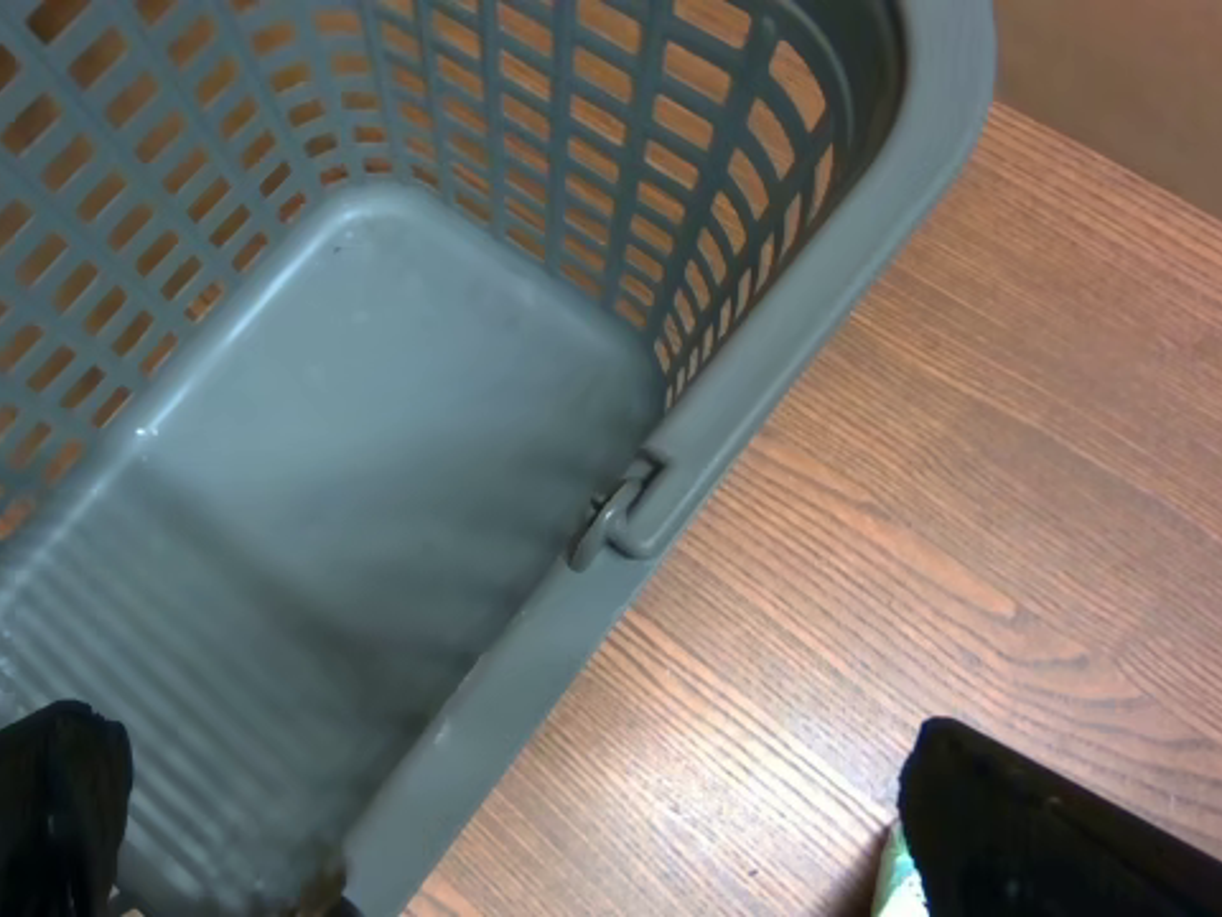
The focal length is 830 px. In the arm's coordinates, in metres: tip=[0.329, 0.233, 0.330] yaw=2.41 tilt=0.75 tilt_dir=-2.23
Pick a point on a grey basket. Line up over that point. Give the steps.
Grey basket: at (263, 319)
Where the gripper would land: (520, 735)
Offset right in the image ≈ -0.151 m
Offset up in the image ≈ 0.206 m
Image right, in the arm's axes = (cos(yaw), sin(yaw)) = (cos(2.41), sin(2.41)) = (-0.744, 0.668)
Image up, in the arm's axes = (-sin(yaw), cos(yaw)) = (-0.668, -0.744)
Move = offset right × image right + offset up × image up = -0.151 × (-0.744, 0.668) + 0.206 × (-0.668, -0.744) = (-0.025, -0.254) m
Goal = tip + move = (0.329, 0.233) + (-0.025, -0.254) = (0.304, -0.021) m
Distance to move = √((-0.025)² + (-0.254)²) = 0.255 m
Lined up before the move (within 0.02 m)? 0.255 ≥ 0.02, so no
